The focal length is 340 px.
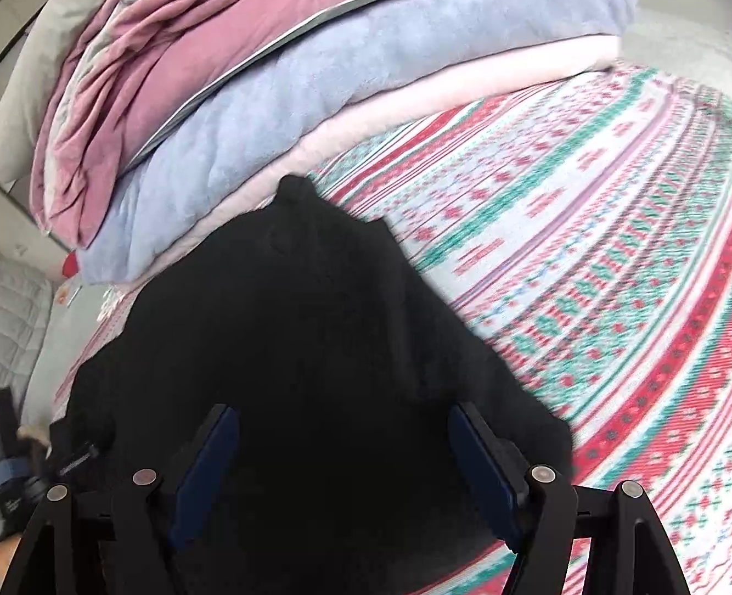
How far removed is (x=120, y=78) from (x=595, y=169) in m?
0.496

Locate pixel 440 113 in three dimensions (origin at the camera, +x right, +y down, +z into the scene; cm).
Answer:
(8.7, -20.7, 33.8)

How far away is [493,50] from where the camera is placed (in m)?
0.272

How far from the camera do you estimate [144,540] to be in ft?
0.146

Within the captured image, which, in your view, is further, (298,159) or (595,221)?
(298,159)

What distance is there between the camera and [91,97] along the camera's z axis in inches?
9.83

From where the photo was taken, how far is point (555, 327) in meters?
0.169

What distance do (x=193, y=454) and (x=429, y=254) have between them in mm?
201

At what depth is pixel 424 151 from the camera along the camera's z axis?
0.326 meters

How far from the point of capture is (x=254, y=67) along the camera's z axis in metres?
0.319

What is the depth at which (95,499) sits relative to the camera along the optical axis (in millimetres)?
55

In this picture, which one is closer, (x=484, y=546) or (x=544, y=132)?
(x=484, y=546)

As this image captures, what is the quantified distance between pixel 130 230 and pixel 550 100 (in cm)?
56.7

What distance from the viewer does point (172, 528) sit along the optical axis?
0.055 metres

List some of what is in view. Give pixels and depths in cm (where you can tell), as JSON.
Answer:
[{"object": "patterned bedspread", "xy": [645, 289]}, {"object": "stacked blankets", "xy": [321, 97], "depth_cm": 31.6}]

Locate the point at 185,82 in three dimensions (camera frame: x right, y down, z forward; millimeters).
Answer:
(-197, -247, 287)

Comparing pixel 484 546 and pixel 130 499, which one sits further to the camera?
pixel 484 546

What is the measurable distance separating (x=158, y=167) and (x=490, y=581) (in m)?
0.521
